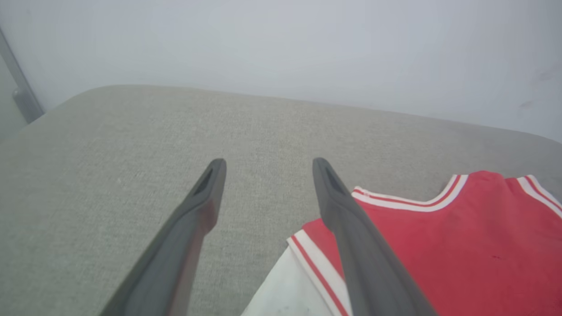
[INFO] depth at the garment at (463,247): 20.7 cm
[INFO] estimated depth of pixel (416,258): 19.8 cm
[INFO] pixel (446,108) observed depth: 63.8 cm
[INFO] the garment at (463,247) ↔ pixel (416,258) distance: 5.2 cm
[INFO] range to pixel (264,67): 55.2 cm
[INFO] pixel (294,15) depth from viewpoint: 48.0 cm
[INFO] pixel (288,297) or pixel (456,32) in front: Pixel (288,297)
